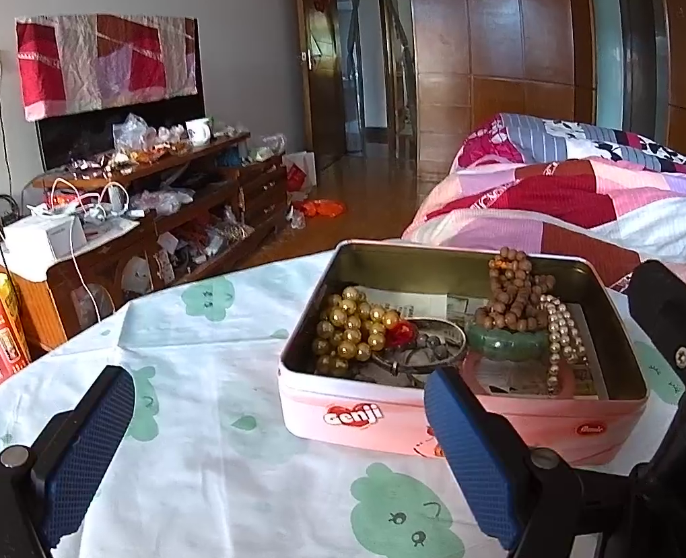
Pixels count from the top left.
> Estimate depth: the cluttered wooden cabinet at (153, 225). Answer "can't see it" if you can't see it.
~1.21 meters
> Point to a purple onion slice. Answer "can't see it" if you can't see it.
can't see it
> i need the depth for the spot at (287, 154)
~2.77 meters
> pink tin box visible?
yes
